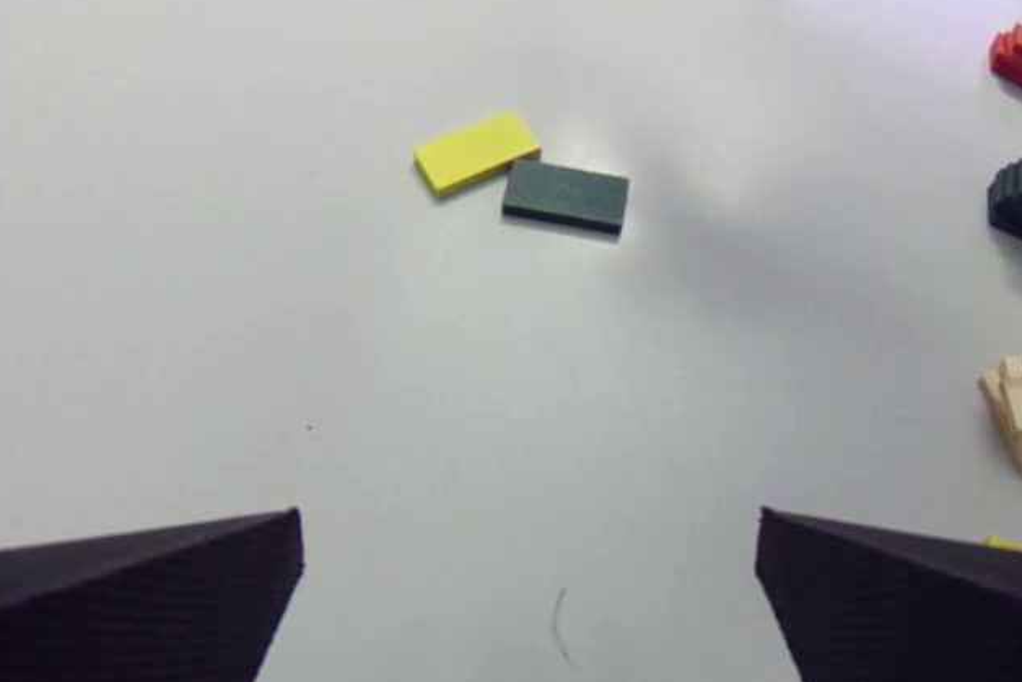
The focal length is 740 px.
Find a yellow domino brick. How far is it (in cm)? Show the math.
Position in the image: (459, 158)
Edges: (424, 174), (527, 129)
Size in the image = sqrt((527 - 424)^2 + (174 - 129)^2) = 112 px
True size ≈ 4.2 cm
Distance = focal length * true size / size in the image = 740 * 4.2 / 112 = 27.8 cm
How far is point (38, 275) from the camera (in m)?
0.24
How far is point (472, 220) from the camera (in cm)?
25.4
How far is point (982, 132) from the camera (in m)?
0.28
